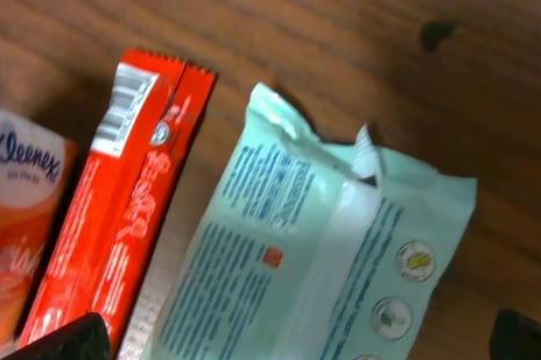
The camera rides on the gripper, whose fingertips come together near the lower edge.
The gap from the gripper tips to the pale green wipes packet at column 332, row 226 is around 1.5 inches.
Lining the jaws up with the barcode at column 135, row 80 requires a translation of 2.2 inches to the left and 2.2 inches up.
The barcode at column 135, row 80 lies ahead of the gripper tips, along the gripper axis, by 2.6 inches.
